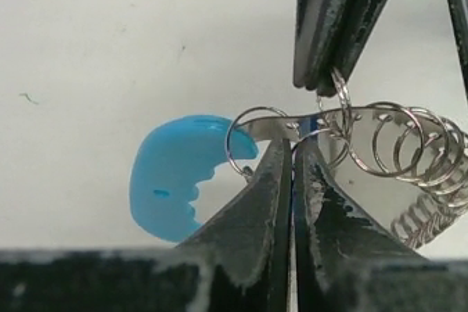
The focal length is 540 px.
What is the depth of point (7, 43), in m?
0.400
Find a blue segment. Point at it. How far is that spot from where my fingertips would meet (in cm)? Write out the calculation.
Where the fingertips would meet: at (293, 150), depth: about 14.9 cm
Blue segment: at (180, 154), depth: about 17.6 cm
Forward = object depth - fingertip depth = 17.6 - 14.9 = 2.7 cm
Right of the fingertips: about -3.7 cm
Down from the fingertips: about 0.5 cm
Distance = sqrt(forward^2 + right^2 + down^2) = sqrt(2.7^2 + (-3.7)^2 + 0.5^2) = 4.6 cm
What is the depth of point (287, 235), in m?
0.088
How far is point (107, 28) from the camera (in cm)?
41.1
